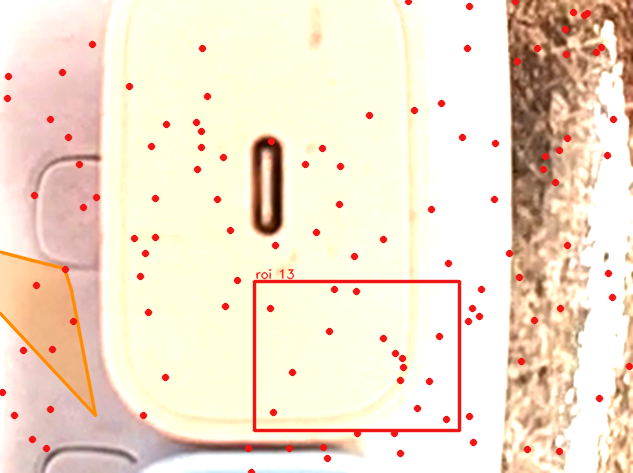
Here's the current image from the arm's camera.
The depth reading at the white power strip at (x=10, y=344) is 4.1 inches.
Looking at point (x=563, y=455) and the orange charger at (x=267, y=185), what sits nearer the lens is the orange charger at (x=267, y=185).
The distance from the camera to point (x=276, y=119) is 2.5 inches.
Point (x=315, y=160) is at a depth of 2.5 inches.
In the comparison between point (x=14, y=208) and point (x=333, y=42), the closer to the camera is point (x=333, y=42).
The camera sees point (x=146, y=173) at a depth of 2.4 inches.
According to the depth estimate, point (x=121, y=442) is 4.1 inches from the camera.
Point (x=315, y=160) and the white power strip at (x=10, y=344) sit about 2.5 inches from each other.
